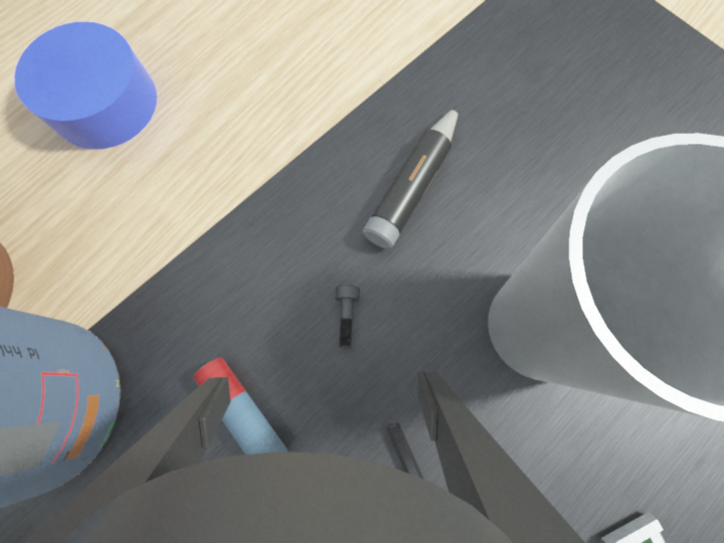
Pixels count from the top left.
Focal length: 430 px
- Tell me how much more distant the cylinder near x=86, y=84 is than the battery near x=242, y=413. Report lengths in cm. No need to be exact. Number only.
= 3
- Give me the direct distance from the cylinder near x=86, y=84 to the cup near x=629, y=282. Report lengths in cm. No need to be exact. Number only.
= 26
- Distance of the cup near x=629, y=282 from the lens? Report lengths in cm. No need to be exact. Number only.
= 17
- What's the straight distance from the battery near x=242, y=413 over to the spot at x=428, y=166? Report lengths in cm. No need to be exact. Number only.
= 14
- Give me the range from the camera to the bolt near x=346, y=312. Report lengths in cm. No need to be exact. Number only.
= 20
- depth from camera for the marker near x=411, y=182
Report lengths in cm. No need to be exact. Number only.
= 20
